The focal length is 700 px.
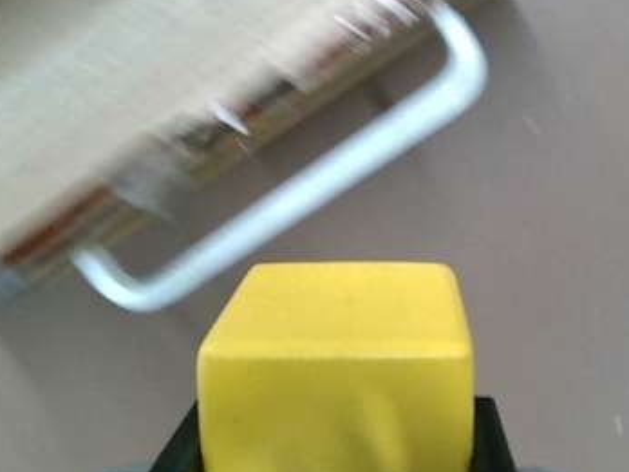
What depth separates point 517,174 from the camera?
398mm

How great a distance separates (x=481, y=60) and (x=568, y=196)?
9.5cm

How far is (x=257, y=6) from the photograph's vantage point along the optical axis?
0.281 m

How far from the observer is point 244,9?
0.282 m

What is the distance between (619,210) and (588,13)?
0.117 metres

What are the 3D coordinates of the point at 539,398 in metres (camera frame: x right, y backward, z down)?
(0.136, -0.417, 0.098)

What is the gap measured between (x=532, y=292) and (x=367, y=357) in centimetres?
30.2

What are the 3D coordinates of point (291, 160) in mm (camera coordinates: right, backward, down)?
(-12, -410, -45)

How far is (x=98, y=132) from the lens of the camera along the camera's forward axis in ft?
0.972

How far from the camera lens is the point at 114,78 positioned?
0.292m

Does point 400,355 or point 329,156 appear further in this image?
point 329,156

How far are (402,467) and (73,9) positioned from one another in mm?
234

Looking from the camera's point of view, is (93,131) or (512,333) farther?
(512,333)

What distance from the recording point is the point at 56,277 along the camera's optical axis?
436mm

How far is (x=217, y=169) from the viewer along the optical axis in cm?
41.3

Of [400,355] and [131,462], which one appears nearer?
[400,355]

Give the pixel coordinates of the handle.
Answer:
(300, 187)

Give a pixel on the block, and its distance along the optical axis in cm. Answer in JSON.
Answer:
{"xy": [333, 424], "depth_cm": 13.3}

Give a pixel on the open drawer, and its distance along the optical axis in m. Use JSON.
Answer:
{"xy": [158, 15], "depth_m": 0.286}

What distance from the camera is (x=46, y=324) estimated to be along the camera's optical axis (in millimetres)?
443
